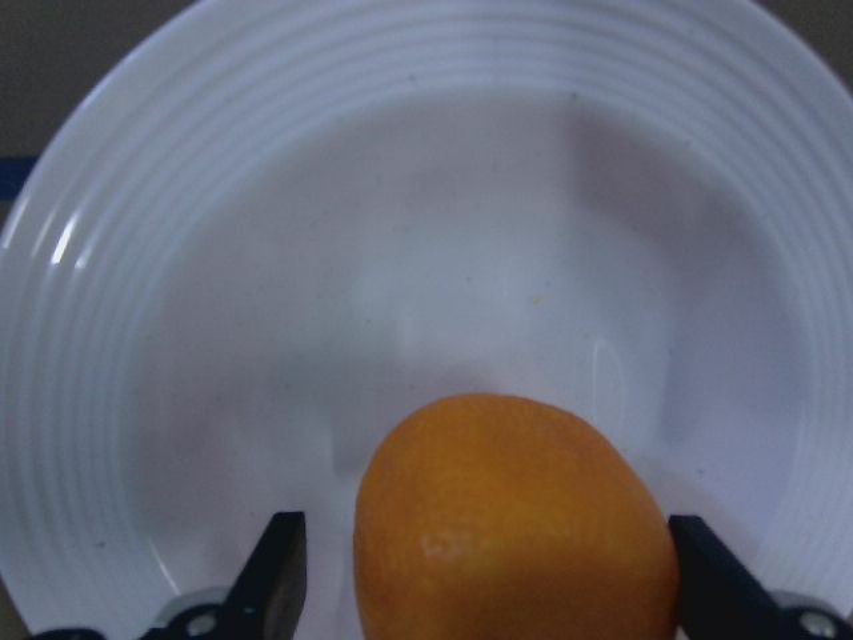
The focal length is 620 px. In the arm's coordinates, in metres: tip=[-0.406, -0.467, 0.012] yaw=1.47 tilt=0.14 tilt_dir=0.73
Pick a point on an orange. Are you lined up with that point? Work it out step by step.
Orange: at (508, 526)
Spot straight below the gripper: (477, 544)
Offset right in the picture ≈ -0.003 m
Offset up in the picture ≈ 0.034 m
Picture right, in the arm's axes = (cos(yaw), sin(yaw)) = (cos(1.47), sin(1.47)) = (0.101, 0.995)
Picture up, in the arm's axes = (-sin(yaw), cos(yaw)) = (-0.995, 0.101)
Move = offset right × picture right + offset up × picture up = -0.003 × (0.101, 0.995) + 0.034 × (-0.995, 0.101) = (-0.034, 0.000) m
New position = tip + move = (-0.406, -0.467) + (-0.034, 0.000) = (-0.440, -0.467) m
Distance to move = √((-0.034)² + 0.000²) = 0.034 m
Lined up (within 0.02 m)? 0.034 ≥ 0.02, so no
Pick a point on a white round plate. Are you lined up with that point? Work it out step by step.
White round plate: at (317, 219)
Spot straight below the gripper: (477, 544)
Offset right in the picture ≈ -0.036 m
Offset up in the picture ≈ 0.085 m
Picture right, in the arm's axes = (cos(yaw), sin(yaw)) = (cos(1.47), sin(1.47)) = (0.101, 0.995)
Picture up, in the arm's axes = (-sin(yaw), cos(yaw)) = (-0.995, 0.101)
Move = offset right × picture right + offset up × picture up = -0.036 × (0.101, 0.995) + 0.085 × (-0.995, 0.101) = (-0.088, -0.027) m
New position = tip + move = (-0.406, -0.467) + (-0.088, -0.027) = (-0.494, -0.494) m
Distance to move = √((-0.088)² + (-0.027)²) = 0.092 m
Lined up (within 0.02 m)? 0.092 ≥ 0.02, so no
